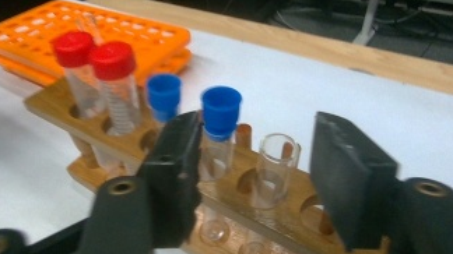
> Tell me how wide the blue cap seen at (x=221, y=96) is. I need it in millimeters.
14 millimeters
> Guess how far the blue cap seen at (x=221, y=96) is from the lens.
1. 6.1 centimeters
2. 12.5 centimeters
2.
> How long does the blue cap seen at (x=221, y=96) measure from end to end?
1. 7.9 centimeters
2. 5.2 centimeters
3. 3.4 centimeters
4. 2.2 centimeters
4.
